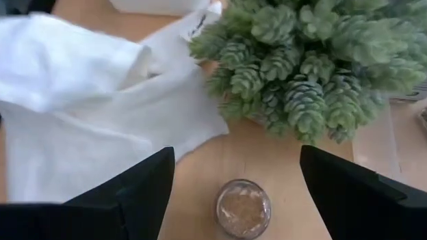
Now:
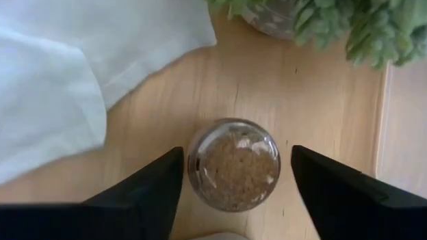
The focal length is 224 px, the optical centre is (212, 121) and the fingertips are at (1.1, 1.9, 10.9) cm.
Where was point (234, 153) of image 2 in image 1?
[239, 199]
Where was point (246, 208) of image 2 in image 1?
[251, 236]
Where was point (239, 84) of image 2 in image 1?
[246, 159]
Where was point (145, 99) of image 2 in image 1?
[183, 169]
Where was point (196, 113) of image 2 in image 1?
[218, 177]
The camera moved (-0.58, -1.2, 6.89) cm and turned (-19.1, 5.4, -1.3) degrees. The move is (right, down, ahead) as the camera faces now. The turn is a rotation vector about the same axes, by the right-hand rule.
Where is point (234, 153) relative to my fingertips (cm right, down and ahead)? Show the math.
In image 1: (239, 199)
Lens distortion: small
Corrected for the turn = (239, 199) rotated by (19.1, -5.4, 1.3) degrees = (216, 121)
Parallax in y = 121 − 153 = -32 px
Pixels from centre = 121 − 121 = 0 px
Depth = (focal length × move down − pixels from centre × move ahead) / parallax = (224 × (-1.2) − 0 × 6.89) / (-32) = (-268.8 − 0) / (-32) = -268.8 / (-32) = 8.4 cm
Right of the camera = (x − centre x) × depth / focal length = (234 − 212) × 8.4 / 224 = 0.8 cm
Down from the camera = (y − centre y) × depth / focal length = (153 − 121) × 8.4 / 224 = 1.2 cm
From the fingertips = (right, down, depth) − fingertips = (0.8, 1.2, 8.4) − (1.1, 1.9, 10.9) = (-0.3, -0.7, -2.5) cm
Is that point where the fingertips would close? maybe
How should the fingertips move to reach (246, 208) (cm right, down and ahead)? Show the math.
In image 1: (251, 236)
Lens distortion: small
Corrected for the turn = (251, 236) rotated by (19.1, -5.4, 1.3) degrees = (225, 153)
Parallax in y = 153 − 208 = -55 px
Pixels from centre = 153 − 121 = 32 px
Depth = (focal length × move down − pixels from centre × move ahead) / parallax = (224 × (-1.2) − 32 × 6.89) / (-55) = (-268.8 − 220.48) / (-55) = -489.28 / (-55) = 8.9 cm
Right of the camera = (x − centre x) × depth / focal length = (246 − 212) × 8.9 / 224 = 1.4 cm
Down from the camera = (y − centre y) × depth / focal length = (208 − 121) × 8.9 / 224 = 3.5 cm
From the fingertips = (right, down, depth) − fingertips = (1.4, 3.5, 8.9) − (1.1, 1.9, 10.9) = (0.3, 1.6, -2.0) cm
Is that point where the fingertips would close? yes
